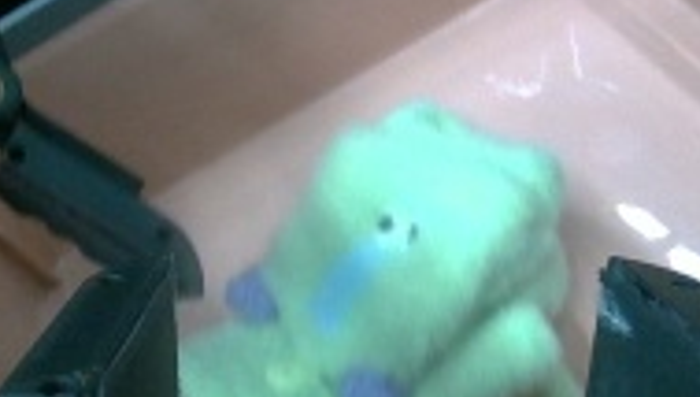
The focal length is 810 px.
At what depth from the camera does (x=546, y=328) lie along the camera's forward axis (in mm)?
192

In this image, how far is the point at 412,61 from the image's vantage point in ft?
0.991

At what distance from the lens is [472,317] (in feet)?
0.624

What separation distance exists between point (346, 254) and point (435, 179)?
0.029 meters

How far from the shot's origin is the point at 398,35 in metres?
0.301

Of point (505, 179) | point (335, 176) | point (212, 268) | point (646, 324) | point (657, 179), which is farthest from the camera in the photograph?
point (212, 268)

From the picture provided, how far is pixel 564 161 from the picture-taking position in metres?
0.260

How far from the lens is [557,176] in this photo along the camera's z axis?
20.0 cm

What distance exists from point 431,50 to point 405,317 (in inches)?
5.39

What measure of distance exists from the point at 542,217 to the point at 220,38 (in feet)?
0.439

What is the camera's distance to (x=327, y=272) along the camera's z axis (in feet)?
0.686

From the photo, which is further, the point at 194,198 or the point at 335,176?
the point at 194,198

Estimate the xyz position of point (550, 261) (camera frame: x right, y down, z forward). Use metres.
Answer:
(0.048, 0.016, 0.197)

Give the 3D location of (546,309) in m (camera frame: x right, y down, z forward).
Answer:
(0.048, 0.028, 0.199)

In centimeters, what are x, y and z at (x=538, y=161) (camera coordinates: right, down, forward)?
(4.5, -0.9, 19.9)

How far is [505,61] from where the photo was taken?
290 mm

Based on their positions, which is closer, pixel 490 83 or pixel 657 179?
pixel 657 179

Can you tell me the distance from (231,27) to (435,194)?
0.355 ft

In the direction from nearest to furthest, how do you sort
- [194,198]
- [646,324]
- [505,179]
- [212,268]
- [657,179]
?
1. [646,324]
2. [505,179]
3. [657,179]
4. [212,268]
5. [194,198]

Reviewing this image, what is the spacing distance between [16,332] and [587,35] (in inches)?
8.64

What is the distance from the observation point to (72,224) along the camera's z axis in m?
0.132

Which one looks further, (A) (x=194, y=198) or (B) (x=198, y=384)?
(A) (x=194, y=198)

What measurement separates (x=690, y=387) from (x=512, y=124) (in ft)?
0.653
